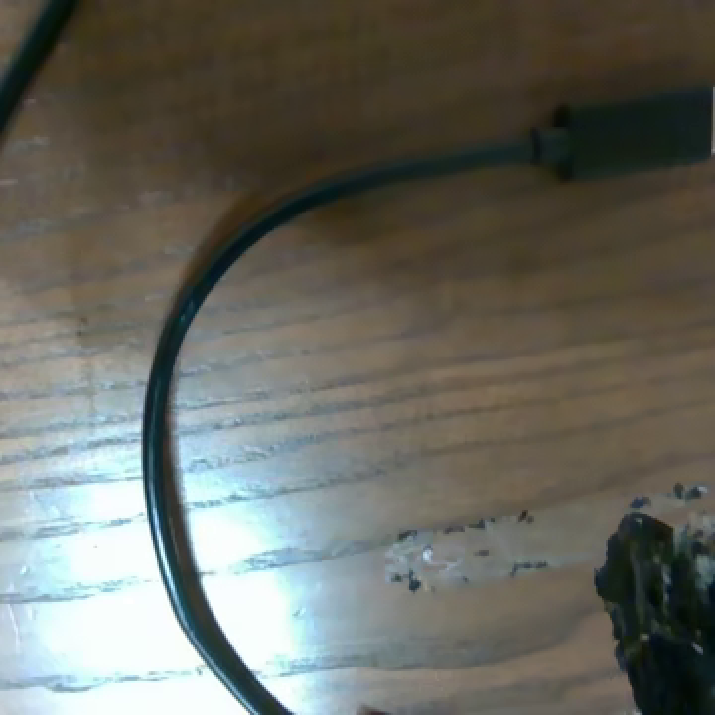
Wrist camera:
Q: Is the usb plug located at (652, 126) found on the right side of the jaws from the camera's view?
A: Yep.
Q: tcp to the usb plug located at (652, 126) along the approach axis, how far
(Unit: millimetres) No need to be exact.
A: About 58mm.
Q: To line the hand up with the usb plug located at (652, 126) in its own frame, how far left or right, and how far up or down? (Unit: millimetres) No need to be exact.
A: 73mm right and 60mm up.
